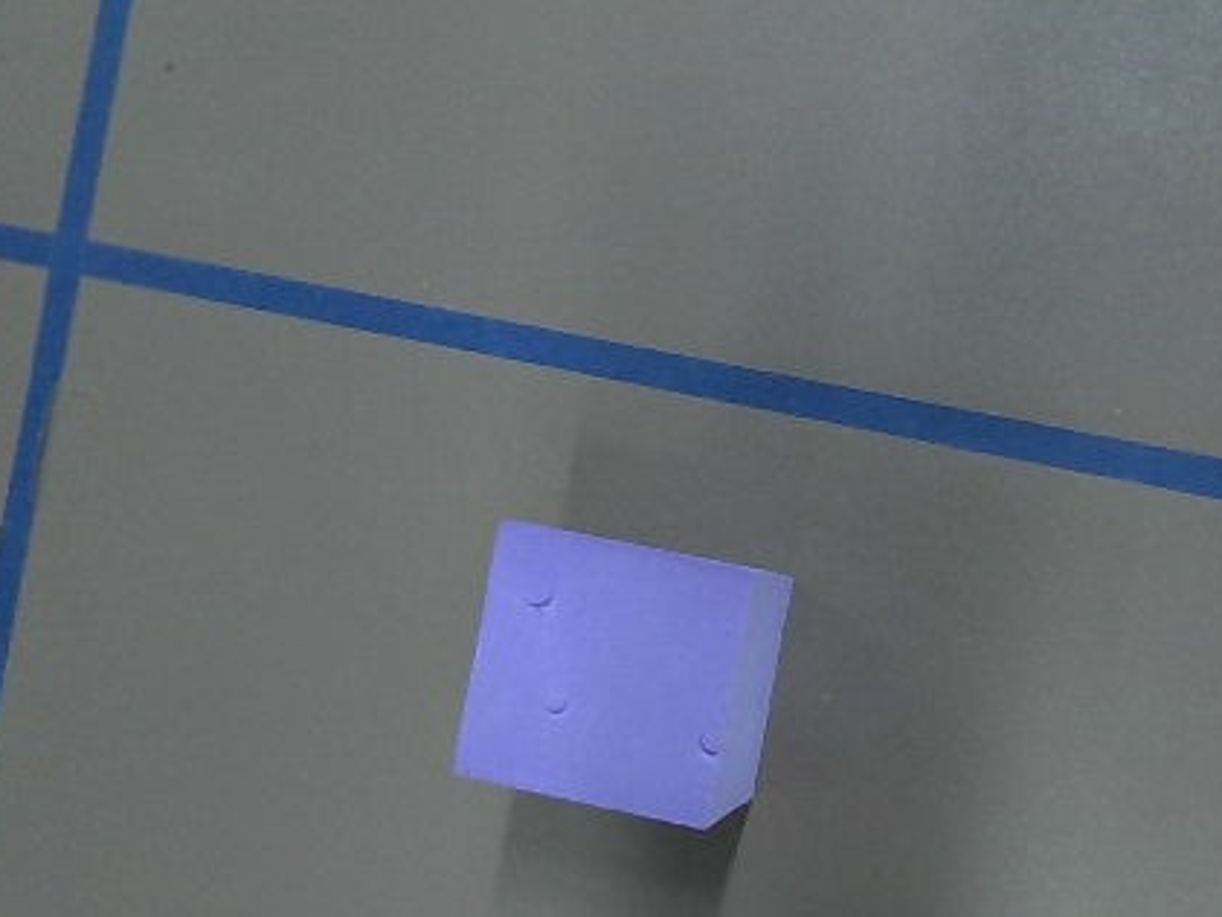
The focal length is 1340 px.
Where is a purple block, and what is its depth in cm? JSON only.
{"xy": [625, 665], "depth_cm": 30.0}
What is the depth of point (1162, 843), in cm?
34.3
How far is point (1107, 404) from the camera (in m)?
0.341
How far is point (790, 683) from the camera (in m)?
0.356
